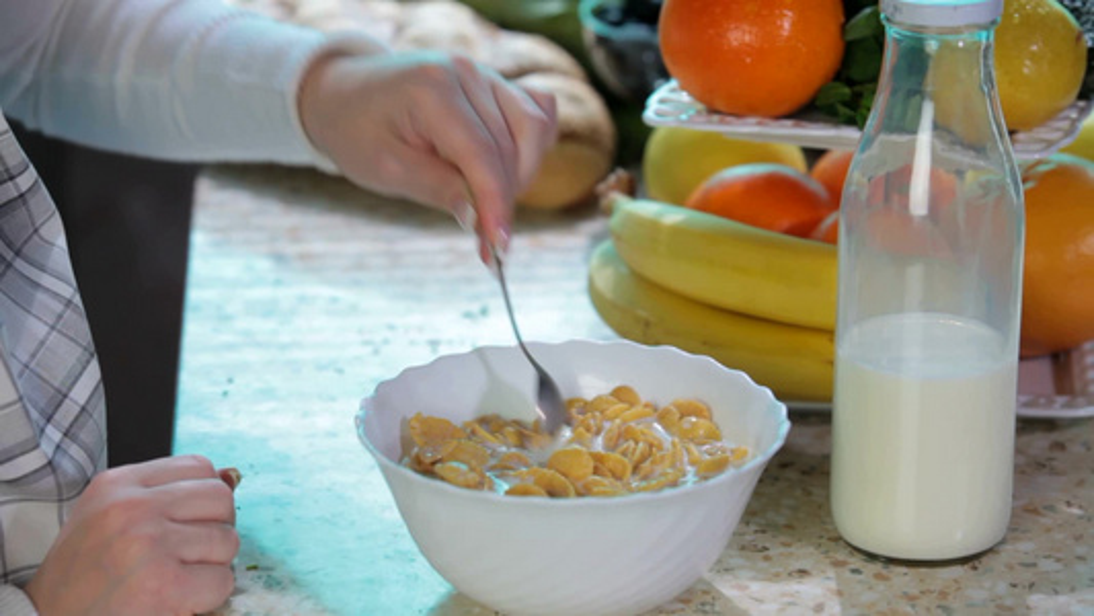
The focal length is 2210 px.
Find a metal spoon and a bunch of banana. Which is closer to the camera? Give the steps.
Metal spoon: pixel (542, 376), depth: about 104.0 cm
Bunch of banana: pixel (719, 292), depth: about 116.2 cm
Comparison: 104.0 < 116.2
Answer: metal spoon
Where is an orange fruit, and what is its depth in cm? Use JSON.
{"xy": [764, 198], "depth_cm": 122.1}
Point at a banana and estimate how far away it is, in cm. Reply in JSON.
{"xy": [711, 331], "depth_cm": 116.9}
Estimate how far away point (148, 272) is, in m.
1.54
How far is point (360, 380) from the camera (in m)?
1.22
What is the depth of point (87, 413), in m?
1.03
